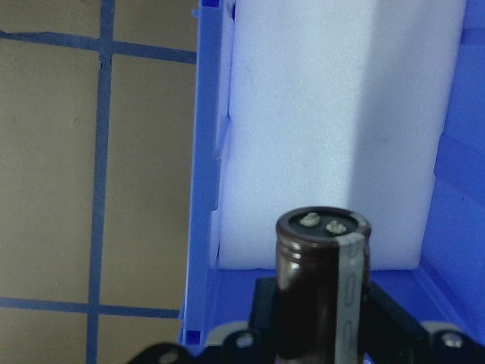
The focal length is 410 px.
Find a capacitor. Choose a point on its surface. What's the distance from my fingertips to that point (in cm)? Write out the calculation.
Where the fingertips would meet: at (319, 302), depth ≈ 16.0 cm
Capacitor: at (322, 248), depth ≈ 12.2 cm
Ahead = object depth - fingertip depth = 12.2 - 16.0 = -3.8 cm
Right of the fingertips ≈ -0.1 cm
Down from the fingertips ≈ -3.0 cm
Straight-line distance = √(ahead² + right² + down²) = √((-3.8)² + (-0.1)² + (-3.0)²) = 4.8 cm
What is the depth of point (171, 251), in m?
0.374
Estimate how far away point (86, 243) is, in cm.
36.5
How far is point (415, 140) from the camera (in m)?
0.356
